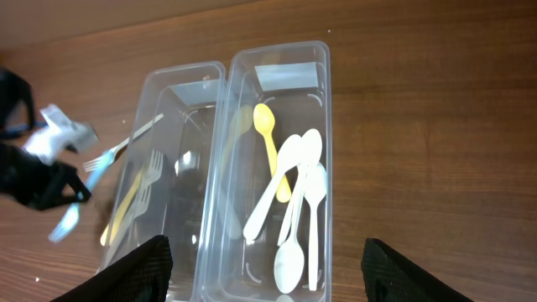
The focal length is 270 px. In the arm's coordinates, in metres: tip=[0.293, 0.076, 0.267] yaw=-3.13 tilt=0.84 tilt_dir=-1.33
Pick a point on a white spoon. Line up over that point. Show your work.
White spoon: pixel (289, 154)
Spot straight below the gripper: (318, 257)
Offset right in the picture ≈ -0.030 m
Offset up in the picture ≈ 0.134 m
Picture right, in the arm's axes = (cos(yaw), sin(yaw)) = (cos(-3.13), sin(-3.13)) = (-1.000, -0.012)
Picture up, in the arm's axes = (-sin(yaw), cos(yaw)) = (0.012, -1.000)
Move = offset right × picture right + offset up × picture up = -0.030 × (-1.000, -0.012) + 0.134 × (0.012, -1.000) = (0.032, -0.134) m
Goal = tip + move = (0.293, 0.076) + (0.032, -0.134) = (0.325, -0.058) m
Length of the move = √(0.032² + (-0.134)²) = 0.138 m
Lined up before moving (within 0.02 m)? 0.138 ≥ 0.02, so no
